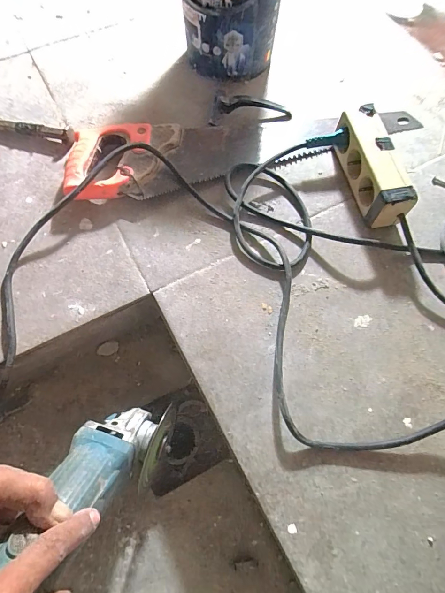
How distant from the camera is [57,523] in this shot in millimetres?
263

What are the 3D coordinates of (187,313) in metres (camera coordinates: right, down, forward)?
(-0.040, 0.020, 0.402)

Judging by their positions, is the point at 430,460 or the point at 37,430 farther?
the point at 37,430

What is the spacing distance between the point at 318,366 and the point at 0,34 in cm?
75.8

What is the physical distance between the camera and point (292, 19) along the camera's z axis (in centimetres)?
60.3

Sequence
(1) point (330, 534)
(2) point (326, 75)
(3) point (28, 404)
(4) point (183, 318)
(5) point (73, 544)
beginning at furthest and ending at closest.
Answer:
(2) point (326, 75) → (3) point (28, 404) → (4) point (183, 318) → (1) point (330, 534) → (5) point (73, 544)

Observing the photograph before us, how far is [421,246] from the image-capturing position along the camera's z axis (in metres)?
0.440

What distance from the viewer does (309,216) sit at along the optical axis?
46.3 centimetres

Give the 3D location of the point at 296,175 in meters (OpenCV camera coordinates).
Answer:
(0.104, -0.170, 0.489)

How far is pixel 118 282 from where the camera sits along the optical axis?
41.8cm

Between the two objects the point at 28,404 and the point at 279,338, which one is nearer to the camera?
the point at 279,338

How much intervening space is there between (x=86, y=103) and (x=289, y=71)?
1.471 feet

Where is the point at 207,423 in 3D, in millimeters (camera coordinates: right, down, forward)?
(-20, 168, 455)

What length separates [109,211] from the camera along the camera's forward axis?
458mm

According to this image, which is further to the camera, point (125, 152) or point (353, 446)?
point (125, 152)

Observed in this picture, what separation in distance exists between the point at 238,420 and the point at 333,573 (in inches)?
6.04

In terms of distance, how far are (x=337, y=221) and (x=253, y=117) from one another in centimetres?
20.9

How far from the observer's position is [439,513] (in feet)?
1.068

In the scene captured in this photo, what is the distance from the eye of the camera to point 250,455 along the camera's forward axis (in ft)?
1.131

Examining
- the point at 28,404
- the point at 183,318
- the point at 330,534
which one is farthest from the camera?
the point at 28,404

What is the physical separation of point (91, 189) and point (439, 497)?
0.511 m

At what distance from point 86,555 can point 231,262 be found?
1.229 ft

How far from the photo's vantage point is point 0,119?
0.511 meters
